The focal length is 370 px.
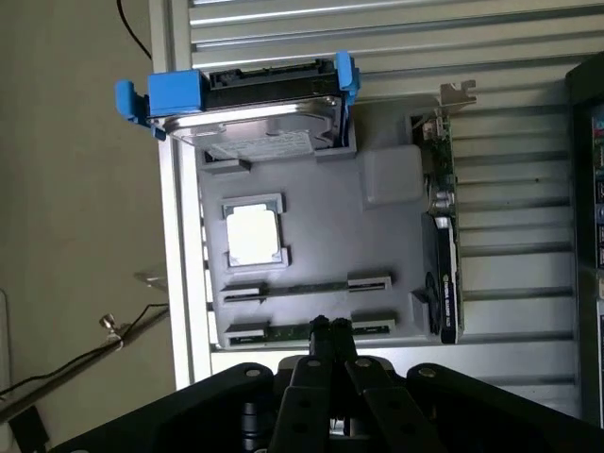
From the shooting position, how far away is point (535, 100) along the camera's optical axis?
1.028 ft

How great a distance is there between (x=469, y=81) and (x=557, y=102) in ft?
0.56

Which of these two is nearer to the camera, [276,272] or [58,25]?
[276,272]

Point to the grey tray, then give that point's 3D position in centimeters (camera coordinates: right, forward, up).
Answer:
[377,283], at (6.2, 30.7, -4.4)

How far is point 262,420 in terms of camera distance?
0.328ft

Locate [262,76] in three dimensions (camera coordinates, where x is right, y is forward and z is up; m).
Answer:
(-0.019, 0.179, 0.075)

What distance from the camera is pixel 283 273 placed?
1.087 feet

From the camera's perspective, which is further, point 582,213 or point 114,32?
point 114,32

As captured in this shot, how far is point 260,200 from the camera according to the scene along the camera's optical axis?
0.32 m

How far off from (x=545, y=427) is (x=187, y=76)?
18.5 centimetres

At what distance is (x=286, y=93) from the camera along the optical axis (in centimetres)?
17.8

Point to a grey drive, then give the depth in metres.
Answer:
[260,126], 0.202 metres

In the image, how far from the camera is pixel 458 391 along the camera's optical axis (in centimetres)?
9.3

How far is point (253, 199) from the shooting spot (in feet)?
1.05

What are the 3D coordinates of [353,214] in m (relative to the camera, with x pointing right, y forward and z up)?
(0.045, 0.323, 0.014)

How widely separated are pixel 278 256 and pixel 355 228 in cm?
7.0

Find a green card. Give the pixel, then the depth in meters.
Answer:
[442,236], 0.248 meters

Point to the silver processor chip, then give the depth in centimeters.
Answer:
[253, 234], 31.8 centimeters

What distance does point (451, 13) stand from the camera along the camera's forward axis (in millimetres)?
317

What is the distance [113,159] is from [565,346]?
4.255 ft

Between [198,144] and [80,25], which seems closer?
[198,144]
